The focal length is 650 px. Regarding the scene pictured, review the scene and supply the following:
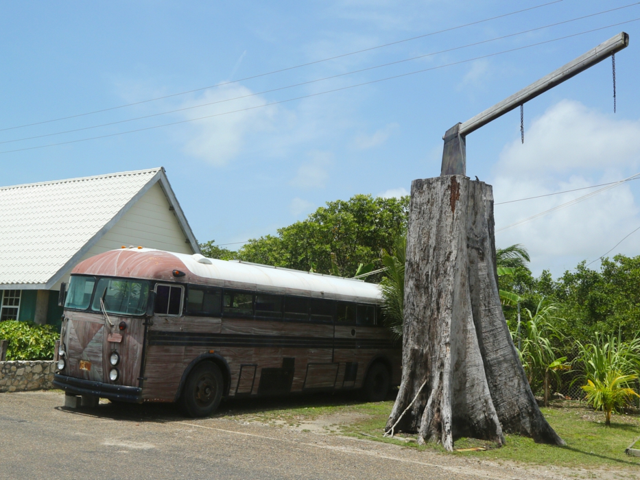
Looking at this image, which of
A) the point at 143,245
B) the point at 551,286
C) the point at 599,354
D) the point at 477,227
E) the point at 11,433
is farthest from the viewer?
the point at 551,286

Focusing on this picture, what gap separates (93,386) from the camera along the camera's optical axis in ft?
36.0

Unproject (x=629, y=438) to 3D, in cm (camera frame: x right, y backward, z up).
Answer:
(537, -1131, -345)

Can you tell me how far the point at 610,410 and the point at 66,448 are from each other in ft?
33.4

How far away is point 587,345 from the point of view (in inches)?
623

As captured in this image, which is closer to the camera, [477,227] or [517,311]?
[477,227]

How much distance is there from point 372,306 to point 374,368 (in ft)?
5.00

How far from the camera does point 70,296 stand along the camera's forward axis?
11.9m

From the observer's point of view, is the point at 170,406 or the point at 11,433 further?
the point at 170,406

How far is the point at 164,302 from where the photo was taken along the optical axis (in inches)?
440

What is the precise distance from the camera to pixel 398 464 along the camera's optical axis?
8.37 m

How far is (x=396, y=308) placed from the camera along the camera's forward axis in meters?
15.9

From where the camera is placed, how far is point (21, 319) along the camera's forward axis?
17085 mm

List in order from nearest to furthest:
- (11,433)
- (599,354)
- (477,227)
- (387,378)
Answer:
1. (11,433)
2. (477,227)
3. (599,354)
4. (387,378)

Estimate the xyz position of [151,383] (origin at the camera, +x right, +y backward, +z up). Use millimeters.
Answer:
(-2782, -10840, -2380)

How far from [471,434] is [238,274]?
5.25 metres

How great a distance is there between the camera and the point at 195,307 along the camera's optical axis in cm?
1165

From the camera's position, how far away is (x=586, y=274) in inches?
1209

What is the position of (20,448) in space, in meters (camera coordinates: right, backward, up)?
(-3.54, -7.76, -2.47)

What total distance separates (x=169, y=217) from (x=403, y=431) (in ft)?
41.0

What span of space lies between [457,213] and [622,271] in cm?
2347

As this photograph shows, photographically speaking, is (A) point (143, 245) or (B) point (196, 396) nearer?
(B) point (196, 396)

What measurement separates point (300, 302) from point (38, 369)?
5.83m
